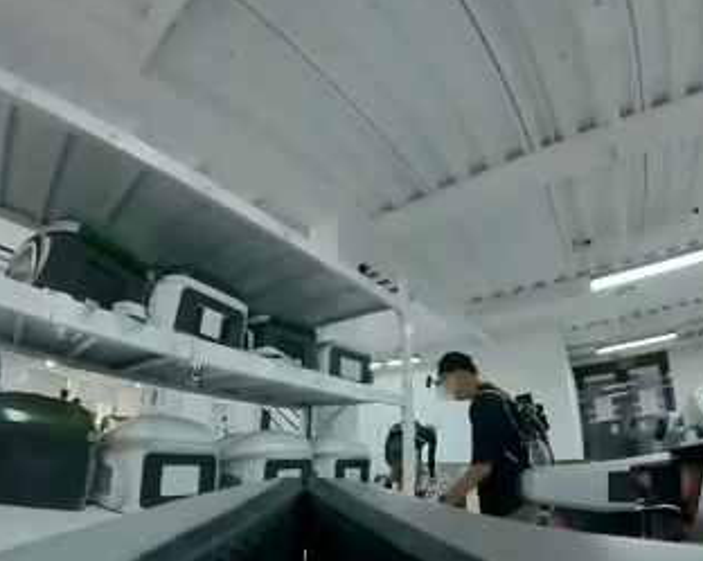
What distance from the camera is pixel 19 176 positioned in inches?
27.22

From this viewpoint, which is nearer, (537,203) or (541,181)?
(541,181)

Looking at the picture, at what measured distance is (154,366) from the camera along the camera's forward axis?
2.770ft

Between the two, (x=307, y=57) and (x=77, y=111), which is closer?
(x=77, y=111)

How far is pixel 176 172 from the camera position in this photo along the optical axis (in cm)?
76.2

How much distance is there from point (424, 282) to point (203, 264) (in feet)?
8.349

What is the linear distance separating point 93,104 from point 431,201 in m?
2.163

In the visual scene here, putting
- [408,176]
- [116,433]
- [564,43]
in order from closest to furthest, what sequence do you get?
1. [116,433]
2. [564,43]
3. [408,176]

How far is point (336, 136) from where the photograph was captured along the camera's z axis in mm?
1990

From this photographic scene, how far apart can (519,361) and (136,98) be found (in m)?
5.307

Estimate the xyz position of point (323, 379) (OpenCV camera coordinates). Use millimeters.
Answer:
(-80, 296, 978)

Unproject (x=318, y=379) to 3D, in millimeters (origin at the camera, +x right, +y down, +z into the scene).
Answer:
(-93, 292, 963)

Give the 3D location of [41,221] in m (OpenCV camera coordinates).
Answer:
(-1.062, -0.233, 0.889)

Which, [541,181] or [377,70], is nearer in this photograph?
[377,70]

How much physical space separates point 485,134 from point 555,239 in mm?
1488

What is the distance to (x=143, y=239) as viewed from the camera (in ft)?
3.416

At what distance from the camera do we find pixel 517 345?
4.886 meters

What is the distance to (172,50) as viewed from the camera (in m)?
1.380

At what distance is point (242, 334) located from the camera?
0.980 m

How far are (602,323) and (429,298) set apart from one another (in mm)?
3470

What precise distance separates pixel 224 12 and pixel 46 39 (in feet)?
2.648

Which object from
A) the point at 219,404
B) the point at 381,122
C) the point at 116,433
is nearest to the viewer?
the point at 116,433

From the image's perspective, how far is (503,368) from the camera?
4.788 meters
